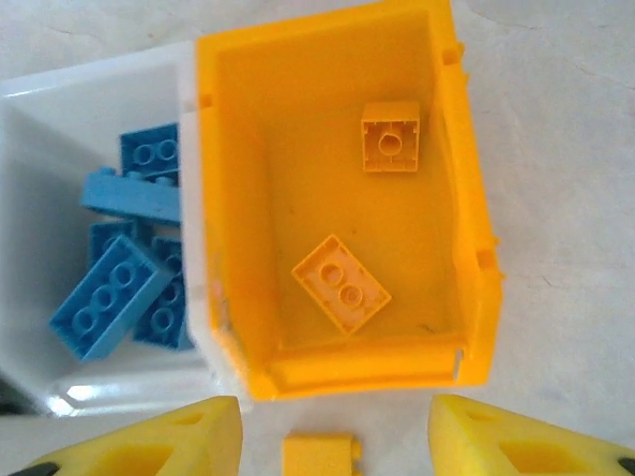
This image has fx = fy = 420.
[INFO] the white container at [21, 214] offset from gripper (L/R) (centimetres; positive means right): -17
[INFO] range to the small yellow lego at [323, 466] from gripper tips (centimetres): 15
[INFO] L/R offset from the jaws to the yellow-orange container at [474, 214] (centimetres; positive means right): 6
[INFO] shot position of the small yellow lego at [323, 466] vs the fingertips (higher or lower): lower
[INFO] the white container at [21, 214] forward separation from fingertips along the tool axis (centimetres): 14
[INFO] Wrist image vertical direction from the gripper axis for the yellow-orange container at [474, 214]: up
